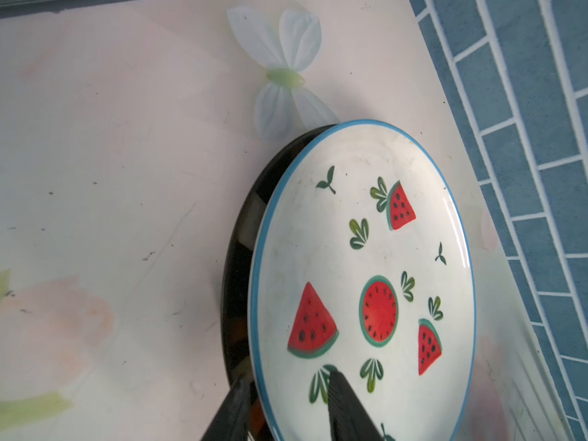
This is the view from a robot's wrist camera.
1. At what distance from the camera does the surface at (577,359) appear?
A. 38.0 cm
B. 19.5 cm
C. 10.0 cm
A
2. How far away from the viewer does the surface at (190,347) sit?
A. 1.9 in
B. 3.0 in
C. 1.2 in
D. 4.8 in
D
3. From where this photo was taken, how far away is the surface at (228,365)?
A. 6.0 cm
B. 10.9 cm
B
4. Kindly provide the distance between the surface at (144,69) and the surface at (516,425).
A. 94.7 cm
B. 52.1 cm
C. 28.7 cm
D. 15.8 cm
B
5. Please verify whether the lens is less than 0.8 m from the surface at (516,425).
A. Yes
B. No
A
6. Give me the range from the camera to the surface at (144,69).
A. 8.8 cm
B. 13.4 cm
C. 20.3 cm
B
